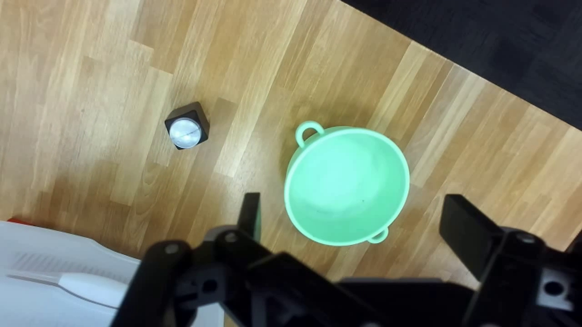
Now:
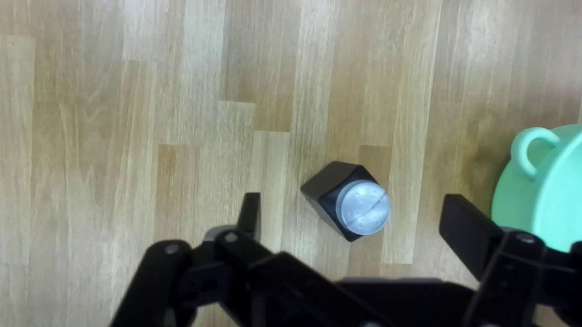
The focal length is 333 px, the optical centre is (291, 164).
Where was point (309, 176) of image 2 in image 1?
[179, 106]
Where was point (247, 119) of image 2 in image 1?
[146, 57]
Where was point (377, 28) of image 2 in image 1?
[248, 25]
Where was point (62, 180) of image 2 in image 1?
[15, 58]
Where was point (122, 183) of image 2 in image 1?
[55, 72]
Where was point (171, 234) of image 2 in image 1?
[82, 113]
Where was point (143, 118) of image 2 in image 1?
[76, 35]
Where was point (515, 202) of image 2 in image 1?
[294, 160]
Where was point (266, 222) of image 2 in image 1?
[145, 125]
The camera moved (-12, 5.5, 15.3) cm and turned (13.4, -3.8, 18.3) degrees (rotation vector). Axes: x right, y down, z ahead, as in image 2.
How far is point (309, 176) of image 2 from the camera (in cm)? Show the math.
In image 1: (179, 106)
Lens distortion: small
With the camera's turn undone = (179, 106) rotated by (-13.4, 3.8, -18.3) degrees = (203, 217)
Shift in x = 203 - 309 = -106 px
Pixels from centre = 203 - 291 = -88 px
Depth = (focal length * move right - pixels from centre * move ahead) / shift = (333 * (-12) - (-88) * 15.3) / (-106) = (-3996 - (-1346.4)) / (-106) = -2649.6 / (-106) = 25.0 cm
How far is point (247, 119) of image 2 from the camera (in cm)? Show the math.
In image 1: (146, 57)
Lens distortion: small
With the camera's turn undone = (146, 57) rotated by (-13.4, 3.8, -18.3) degrees = (163, 183)
Shift in x = 163 - 247 = -84 px
Pixels from centre = 163 - 291 = -128 px
Depth = (focal length * move right - pixels from centre * move ahead) / shift = (333 * (-12) - (-128) * 15.3) / (-84) = (-3996 - (-1958.4)) / (-84) = -2037.6 / (-84) = 24.3 cm
